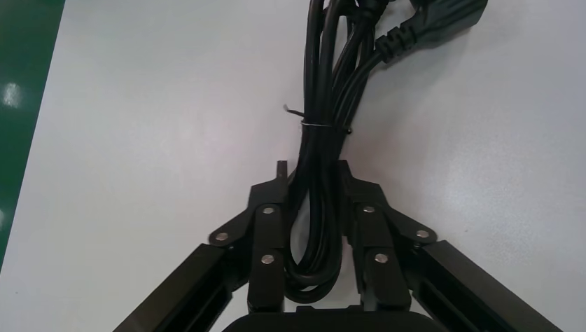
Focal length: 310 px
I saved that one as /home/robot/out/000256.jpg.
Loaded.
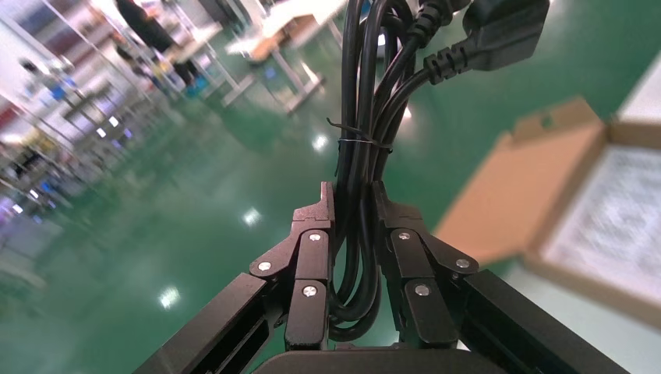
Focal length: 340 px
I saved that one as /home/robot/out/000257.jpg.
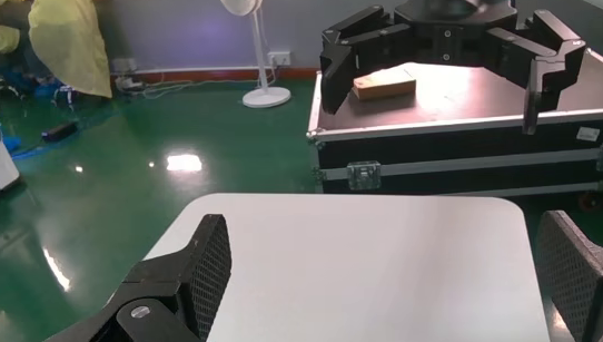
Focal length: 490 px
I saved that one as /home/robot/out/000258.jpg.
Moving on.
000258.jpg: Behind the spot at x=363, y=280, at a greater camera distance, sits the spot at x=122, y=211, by 189.0 centimetres.
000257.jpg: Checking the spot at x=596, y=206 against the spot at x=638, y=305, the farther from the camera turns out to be the spot at x=596, y=206.
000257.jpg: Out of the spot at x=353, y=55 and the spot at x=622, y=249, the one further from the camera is the spot at x=622, y=249.
